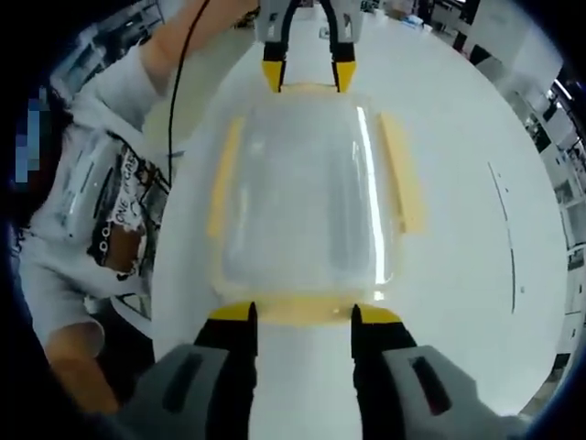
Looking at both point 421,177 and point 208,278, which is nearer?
point 208,278

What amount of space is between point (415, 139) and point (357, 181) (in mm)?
152

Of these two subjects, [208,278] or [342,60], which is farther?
[208,278]

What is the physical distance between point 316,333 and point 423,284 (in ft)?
0.431

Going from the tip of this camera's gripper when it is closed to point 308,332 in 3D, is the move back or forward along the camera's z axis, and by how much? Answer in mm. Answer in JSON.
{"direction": "forward", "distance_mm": 44}

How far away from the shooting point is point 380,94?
0.958ft

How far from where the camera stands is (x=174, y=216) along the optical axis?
0.219 meters

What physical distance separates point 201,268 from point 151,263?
0.175 meters

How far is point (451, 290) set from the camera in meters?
0.177

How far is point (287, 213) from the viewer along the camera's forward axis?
0.648 ft

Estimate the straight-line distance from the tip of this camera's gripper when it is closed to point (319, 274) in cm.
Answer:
4.8

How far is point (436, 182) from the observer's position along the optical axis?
225 millimetres

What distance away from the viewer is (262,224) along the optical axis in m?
0.194

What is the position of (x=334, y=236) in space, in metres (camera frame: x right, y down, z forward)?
(0.030, 0.015, 0.189)

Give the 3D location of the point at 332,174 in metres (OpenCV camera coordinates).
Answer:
(0.033, -0.052, 0.212)

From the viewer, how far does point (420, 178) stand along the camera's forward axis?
0.746 feet

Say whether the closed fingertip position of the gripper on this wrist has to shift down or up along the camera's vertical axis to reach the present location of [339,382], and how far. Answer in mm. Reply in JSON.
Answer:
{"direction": "down", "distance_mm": 117}

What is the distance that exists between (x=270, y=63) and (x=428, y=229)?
10.29 inches

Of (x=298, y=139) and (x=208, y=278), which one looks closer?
(x=208, y=278)

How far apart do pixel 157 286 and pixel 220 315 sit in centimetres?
18.4

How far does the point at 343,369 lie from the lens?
15.5 centimetres

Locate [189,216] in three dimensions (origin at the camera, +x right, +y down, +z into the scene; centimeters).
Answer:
(-14.8, -0.5, 21.8)

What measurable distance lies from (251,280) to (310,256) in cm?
6.3

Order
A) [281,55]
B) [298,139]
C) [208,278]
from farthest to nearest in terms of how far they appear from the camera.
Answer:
[298,139], [208,278], [281,55]

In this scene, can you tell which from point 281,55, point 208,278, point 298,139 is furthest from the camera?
point 298,139

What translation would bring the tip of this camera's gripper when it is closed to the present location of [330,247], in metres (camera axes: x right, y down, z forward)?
(0.014, -0.029, 0.058)

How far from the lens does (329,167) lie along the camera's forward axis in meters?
0.215
